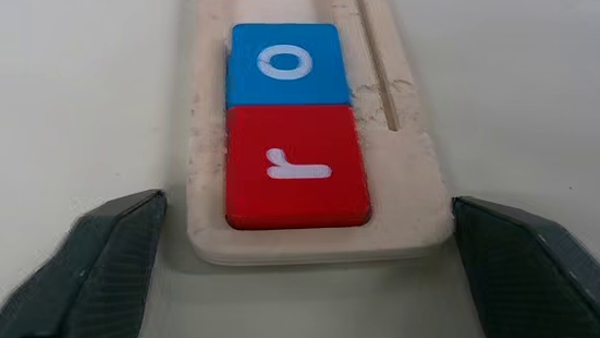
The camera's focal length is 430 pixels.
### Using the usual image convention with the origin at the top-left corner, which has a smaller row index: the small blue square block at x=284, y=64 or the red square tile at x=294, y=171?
The small blue square block

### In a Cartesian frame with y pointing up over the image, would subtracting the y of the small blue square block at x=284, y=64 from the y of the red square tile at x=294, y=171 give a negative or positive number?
Negative

